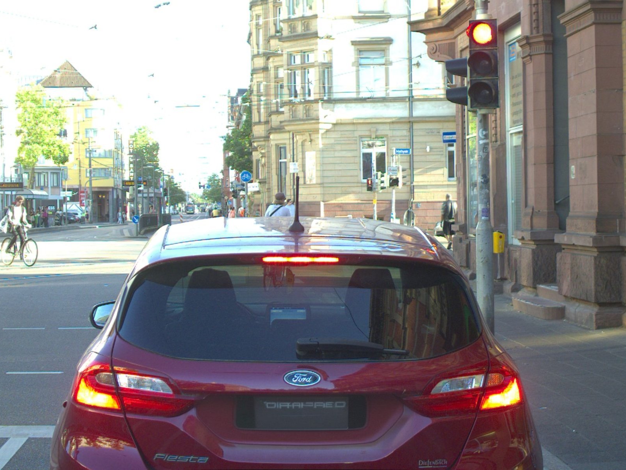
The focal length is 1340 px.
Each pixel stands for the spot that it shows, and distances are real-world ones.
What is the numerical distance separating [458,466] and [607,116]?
10.8 m

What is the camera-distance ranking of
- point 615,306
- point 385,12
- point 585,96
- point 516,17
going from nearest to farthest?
point 615,306
point 585,96
point 516,17
point 385,12

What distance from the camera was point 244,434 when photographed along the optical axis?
4.17 meters

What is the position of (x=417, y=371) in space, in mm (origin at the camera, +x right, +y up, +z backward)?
(332, -431, -4264)

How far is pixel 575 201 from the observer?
57.0 feet

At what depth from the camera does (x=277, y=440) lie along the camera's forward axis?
420 cm

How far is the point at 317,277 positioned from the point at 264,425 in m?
0.58

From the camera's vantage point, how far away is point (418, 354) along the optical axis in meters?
4.25

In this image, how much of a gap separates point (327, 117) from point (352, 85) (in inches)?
79.2

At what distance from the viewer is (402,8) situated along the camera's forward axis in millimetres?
62452

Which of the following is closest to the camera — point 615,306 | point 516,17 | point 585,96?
point 615,306

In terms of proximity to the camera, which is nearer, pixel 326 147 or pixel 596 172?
pixel 596 172

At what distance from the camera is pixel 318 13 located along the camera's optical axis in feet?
206

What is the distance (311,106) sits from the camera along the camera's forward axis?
63077 mm

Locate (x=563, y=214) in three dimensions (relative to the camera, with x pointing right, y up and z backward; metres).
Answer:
(3.23, 0.26, -17.30)

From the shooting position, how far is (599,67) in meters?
14.8

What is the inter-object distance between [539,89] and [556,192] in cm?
140

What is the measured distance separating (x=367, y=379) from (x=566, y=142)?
44.6 feet

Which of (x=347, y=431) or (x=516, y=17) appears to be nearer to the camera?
(x=347, y=431)

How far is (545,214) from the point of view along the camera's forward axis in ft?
57.3

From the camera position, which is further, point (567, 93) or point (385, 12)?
point (385, 12)

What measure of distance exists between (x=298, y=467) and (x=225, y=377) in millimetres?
357

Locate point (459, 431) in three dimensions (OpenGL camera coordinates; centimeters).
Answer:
(46, -61, -423)
